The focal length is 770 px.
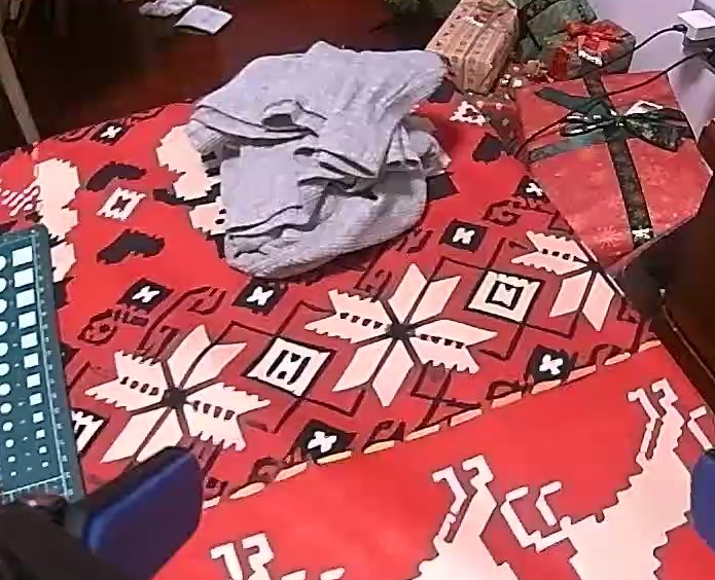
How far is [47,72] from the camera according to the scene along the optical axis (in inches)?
61.62

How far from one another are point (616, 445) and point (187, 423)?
228 millimetres

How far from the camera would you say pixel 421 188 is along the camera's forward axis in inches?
19.51

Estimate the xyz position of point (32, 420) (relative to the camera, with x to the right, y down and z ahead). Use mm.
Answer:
(-185, 73, 403)

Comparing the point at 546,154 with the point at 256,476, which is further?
the point at 546,154

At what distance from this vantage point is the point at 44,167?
0.545 meters

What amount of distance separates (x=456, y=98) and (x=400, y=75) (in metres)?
0.080

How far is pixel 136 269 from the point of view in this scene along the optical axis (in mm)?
475

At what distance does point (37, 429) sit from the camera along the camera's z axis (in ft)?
1.310

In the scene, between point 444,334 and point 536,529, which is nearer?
point 536,529

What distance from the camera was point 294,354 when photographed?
431 mm

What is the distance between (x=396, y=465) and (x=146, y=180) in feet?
0.920

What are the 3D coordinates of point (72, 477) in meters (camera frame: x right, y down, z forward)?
(-0.153, 0.098, 0.380)

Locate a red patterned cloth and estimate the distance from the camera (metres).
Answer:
(374,333), 0.437 metres

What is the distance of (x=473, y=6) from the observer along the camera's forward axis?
4.195 ft

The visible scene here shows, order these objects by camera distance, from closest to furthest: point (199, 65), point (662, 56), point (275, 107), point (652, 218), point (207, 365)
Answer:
point (207, 365), point (275, 107), point (652, 218), point (662, 56), point (199, 65)

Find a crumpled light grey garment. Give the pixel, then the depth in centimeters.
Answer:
(323, 153), 47.5 centimeters

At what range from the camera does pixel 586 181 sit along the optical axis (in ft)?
3.117

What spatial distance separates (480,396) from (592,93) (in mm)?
791
